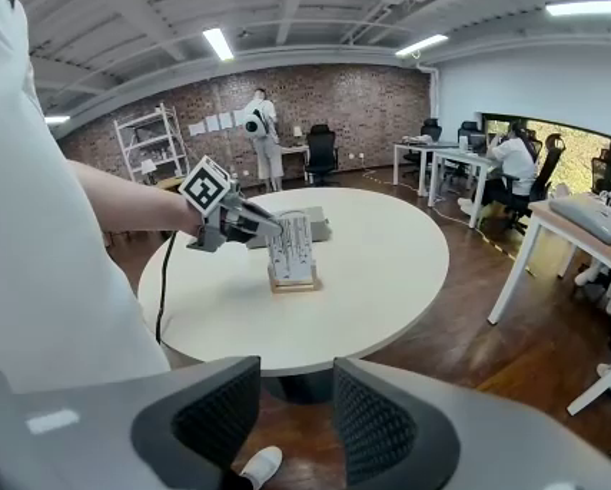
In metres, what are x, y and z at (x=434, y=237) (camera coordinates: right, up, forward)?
(0.370, 0.025, 0.575)

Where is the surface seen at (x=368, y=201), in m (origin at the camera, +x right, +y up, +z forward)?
(0.255, 0.177, 0.856)

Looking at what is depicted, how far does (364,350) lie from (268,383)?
803 millimetres

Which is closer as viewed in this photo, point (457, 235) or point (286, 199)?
point (286, 199)

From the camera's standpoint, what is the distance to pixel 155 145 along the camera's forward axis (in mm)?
3340

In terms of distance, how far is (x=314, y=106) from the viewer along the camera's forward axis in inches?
152.75

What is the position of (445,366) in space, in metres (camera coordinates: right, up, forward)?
(0.707, -0.596, 0.890)

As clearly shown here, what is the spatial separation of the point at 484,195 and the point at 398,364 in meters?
2.10

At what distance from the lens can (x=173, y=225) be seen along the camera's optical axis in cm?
34.4

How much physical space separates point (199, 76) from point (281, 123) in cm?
176.2

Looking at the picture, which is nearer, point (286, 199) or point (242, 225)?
point (242, 225)

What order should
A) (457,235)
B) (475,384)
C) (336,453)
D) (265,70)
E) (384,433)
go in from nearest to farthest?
(384,433)
(336,453)
(475,384)
(457,235)
(265,70)

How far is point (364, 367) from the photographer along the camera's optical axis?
9.3cm

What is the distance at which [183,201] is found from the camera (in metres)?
0.34

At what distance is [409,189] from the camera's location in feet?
10.46

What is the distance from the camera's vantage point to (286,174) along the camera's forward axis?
14.233ft

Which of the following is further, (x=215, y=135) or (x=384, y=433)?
(x=215, y=135)

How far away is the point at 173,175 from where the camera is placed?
3.64m

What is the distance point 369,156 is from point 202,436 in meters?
5.03

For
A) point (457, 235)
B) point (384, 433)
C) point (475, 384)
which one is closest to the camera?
point (384, 433)

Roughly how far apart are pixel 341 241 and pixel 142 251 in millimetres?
2892

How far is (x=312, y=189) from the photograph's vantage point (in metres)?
1.08

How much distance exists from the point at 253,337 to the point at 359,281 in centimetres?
24.6
